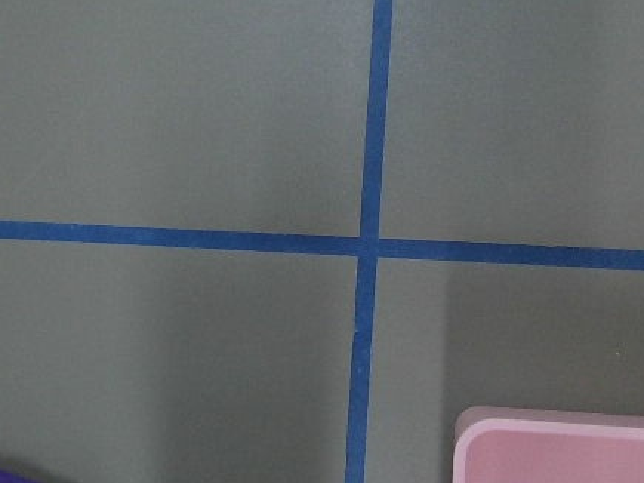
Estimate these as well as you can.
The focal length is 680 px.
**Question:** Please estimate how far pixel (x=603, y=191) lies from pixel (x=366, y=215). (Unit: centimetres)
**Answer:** I'd say 12.1 centimetres.

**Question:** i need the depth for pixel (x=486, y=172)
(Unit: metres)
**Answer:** It's 0.357 metres away.

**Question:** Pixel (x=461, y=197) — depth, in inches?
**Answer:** The camera is 14.1 inches from pixel (x=461, y=197).

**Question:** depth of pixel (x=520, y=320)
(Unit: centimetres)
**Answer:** Somewhere near 34.8 centimetres.

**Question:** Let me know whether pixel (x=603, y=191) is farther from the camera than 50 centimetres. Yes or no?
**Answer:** No.

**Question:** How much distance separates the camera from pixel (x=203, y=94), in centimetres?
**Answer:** I'd say 37.7 centimetres.

